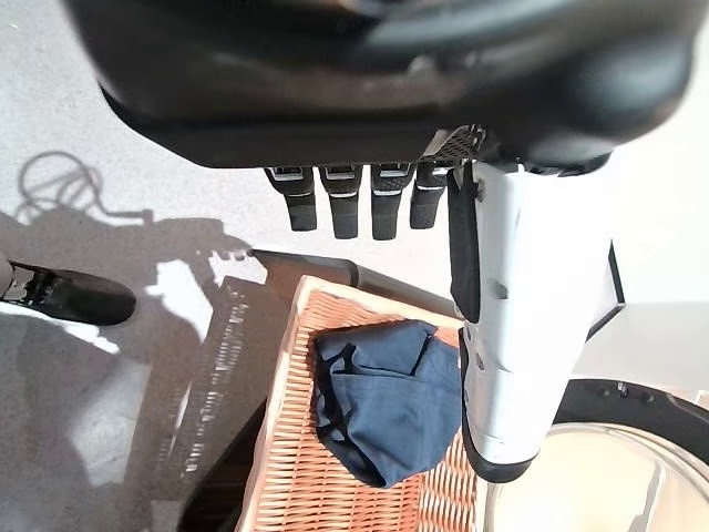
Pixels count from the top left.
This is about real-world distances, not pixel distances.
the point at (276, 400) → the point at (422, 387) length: 120 mm
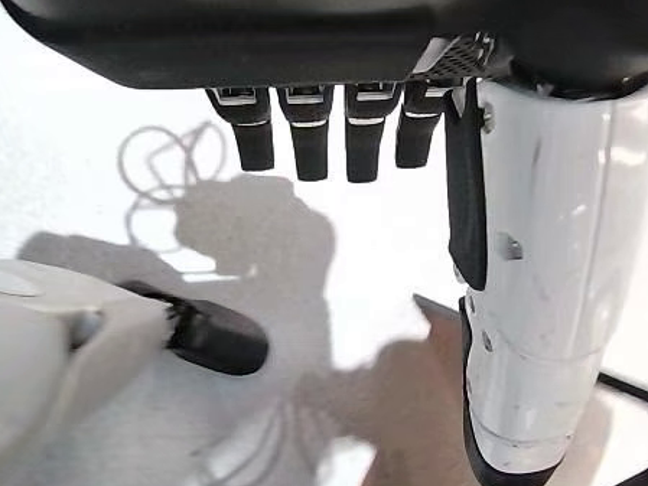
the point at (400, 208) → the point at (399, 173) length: 39 mm
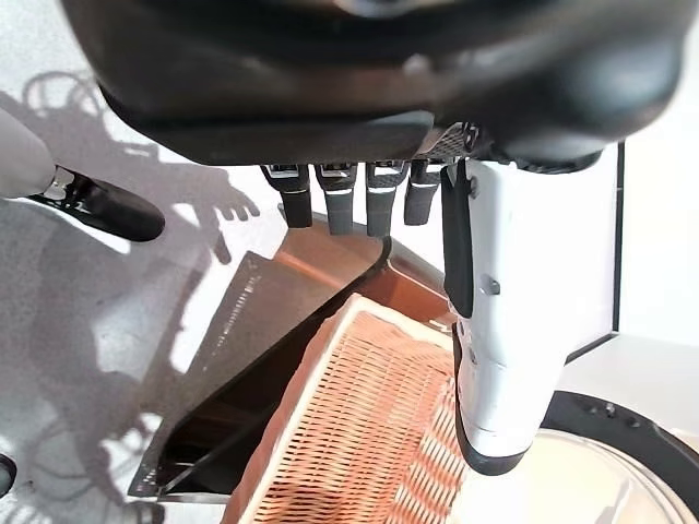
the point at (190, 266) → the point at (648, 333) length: 1306 mm
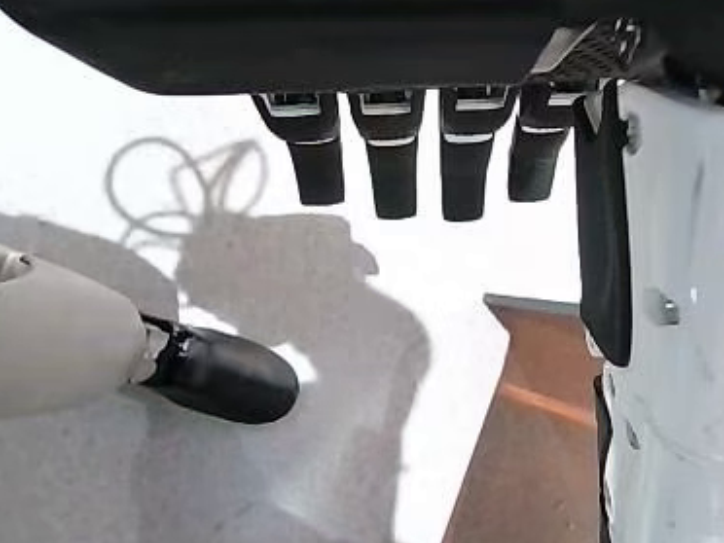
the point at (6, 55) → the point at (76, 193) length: 108 mm
